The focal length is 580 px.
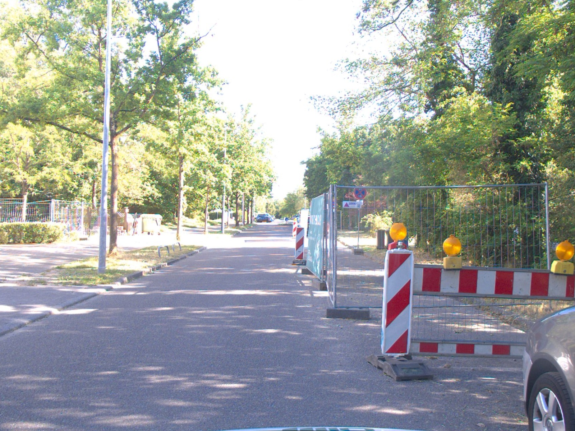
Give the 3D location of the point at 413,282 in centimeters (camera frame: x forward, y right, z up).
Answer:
(603, 131, -67)

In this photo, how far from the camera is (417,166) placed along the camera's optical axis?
15.4m

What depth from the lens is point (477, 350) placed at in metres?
6.20

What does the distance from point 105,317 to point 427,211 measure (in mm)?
14075

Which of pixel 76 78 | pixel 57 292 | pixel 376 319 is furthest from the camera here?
pixel 76 78

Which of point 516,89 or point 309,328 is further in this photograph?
point 516,89

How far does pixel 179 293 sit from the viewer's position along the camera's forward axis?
11.9 meters

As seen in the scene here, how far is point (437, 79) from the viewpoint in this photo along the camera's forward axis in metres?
17.7

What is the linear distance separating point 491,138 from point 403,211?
10628 mm

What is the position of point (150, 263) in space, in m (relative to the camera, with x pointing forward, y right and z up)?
(18.30, -4.29, -1.43)

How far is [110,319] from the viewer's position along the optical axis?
29.7 ft

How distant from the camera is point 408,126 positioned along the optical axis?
19.1 meters

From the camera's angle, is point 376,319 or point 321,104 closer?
point 376,319

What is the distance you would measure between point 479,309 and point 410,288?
4.60 m

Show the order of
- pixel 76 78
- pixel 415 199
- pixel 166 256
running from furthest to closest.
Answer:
pixel 415 199 > pixel 166 256 > pixel 76 78

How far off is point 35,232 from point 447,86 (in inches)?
731

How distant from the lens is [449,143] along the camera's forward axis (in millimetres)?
15623

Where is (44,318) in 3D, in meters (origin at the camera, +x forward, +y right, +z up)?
(9.29, -3.86, -1.55)

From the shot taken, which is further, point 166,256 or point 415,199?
point 415,199

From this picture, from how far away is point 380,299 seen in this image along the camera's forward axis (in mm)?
11114

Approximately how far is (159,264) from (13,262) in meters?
4.22

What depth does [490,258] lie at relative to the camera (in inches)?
598

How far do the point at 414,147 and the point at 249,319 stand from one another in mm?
10036
